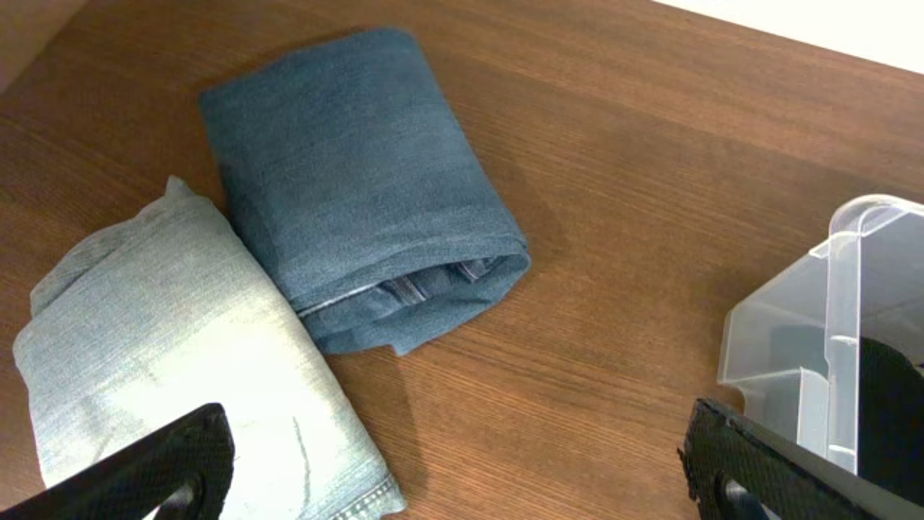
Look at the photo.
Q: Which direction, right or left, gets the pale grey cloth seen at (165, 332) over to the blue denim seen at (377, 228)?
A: right
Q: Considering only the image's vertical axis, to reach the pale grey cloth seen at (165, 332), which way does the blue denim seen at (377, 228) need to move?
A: down
